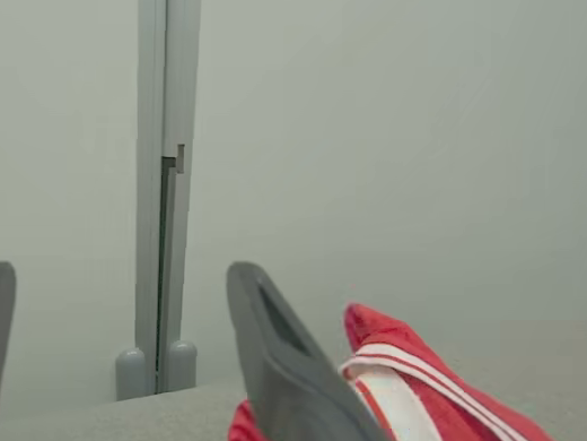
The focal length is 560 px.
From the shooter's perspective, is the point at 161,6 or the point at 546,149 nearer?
the point at 161,6

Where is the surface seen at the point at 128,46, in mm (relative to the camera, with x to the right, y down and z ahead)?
(-169, -181, 558)

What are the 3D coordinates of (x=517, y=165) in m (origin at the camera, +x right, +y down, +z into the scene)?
(0.303, -0.076, 0.893)

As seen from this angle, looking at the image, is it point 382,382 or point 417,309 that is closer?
point 382,382

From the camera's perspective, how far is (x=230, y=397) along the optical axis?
0.425 meters

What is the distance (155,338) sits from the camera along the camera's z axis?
68.6 cm

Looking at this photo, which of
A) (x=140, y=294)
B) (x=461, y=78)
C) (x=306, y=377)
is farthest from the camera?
(x=461, y=78)

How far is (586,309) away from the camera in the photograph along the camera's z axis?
108.7cm

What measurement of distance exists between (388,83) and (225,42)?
225mm

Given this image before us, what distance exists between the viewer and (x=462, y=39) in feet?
2.543

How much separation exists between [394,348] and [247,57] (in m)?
0.441

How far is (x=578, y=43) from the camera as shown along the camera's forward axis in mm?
875

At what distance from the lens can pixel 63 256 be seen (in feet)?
1.917

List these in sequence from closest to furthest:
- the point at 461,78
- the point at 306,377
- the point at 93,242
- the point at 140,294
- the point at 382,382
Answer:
the point at 306,377 → the point at 382,382 → the point at 93,242 → the point at 140,294 → the point at 461,78

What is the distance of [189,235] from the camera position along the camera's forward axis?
664 millimetres

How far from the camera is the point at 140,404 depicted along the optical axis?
1.315 ft

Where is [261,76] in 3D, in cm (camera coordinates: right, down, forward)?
(-3.8, -16.3, 64.9)

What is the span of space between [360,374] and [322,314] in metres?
0.537

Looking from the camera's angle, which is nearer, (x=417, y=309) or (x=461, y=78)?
(x=461, y=78)

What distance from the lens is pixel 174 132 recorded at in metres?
0.618

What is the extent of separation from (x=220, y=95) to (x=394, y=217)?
311 mm

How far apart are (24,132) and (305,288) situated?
42.1 centimetres

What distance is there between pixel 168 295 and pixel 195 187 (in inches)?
5.62
